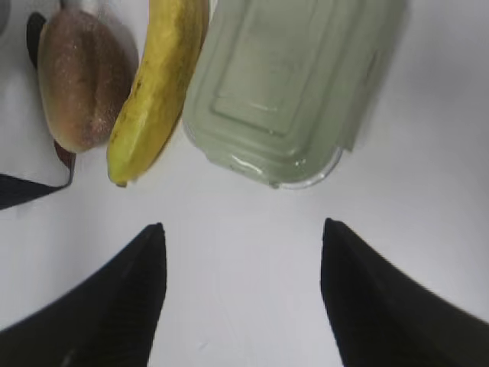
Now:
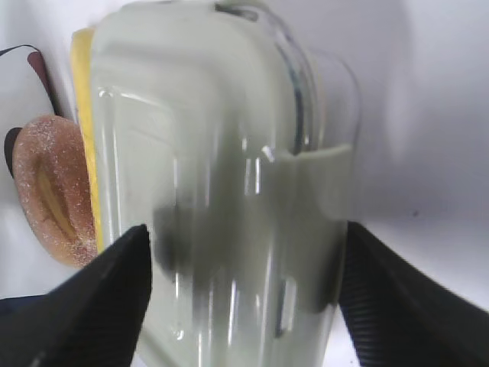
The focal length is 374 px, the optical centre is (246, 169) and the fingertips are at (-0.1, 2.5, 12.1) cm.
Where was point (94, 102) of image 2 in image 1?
out of view
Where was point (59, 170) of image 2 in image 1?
[100, 48]
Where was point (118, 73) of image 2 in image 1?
out of view
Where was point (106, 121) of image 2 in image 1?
out of view
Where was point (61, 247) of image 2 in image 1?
[79, 114]
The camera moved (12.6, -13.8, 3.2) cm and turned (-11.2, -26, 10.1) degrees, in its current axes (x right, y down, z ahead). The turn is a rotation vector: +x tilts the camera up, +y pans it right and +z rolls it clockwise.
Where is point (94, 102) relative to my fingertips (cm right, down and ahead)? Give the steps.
In image 1: out of view, so can't triangulate
Estimated depth ≈ 13.6 cm
Right of the camera = (x − centre x) × depth ÷ focal length = (94 − 246) × 13.6 ÷ 374 = -5.5 cm
Down from the camera = (y − centre y) × depth ÷ focal length = (102 − 169) × 13.6 ÷ 374 = -2.4 cm
Offset = (right, down, depth) − fingertips = (-5.5, -2.4, 13.6) − (-0.1, 2.5, 12.1) = (-5.4, -4.9, 1.5) cm
Is that point where the fingertips would close? no
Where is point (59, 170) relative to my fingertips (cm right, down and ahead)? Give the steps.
In image 1: (100, 48)
Lens distortion: small
With the camera's turn undone = (100, 48) rotated by (11.2, 26, -10.1) degrees = (247, -13)
Parallax in x = 247 − 59 = 188 px
Pixels from centre = 247 − 246 = 1 px
Depth = (focal length × move right − pixels from centre × move ahead) ÷ parallax = (374 × 12.6 − 1 × 3.2) ÷ 188 = (4712.4 − 3.2) ÷ 188 = 4709.2 ÷ 188 = 25.0 cm
Right of the camera ≈ -12.4 cm
Down from the camera ≈ 0.1 cm
Offset = (right, down, depth) − fingertips = (-12.4, 0.1, 25.0) − (-0.1, 2.5, 12.1) = (-12.3, -2.4, 12.9) cm
Is that point where the fingertips would close? no
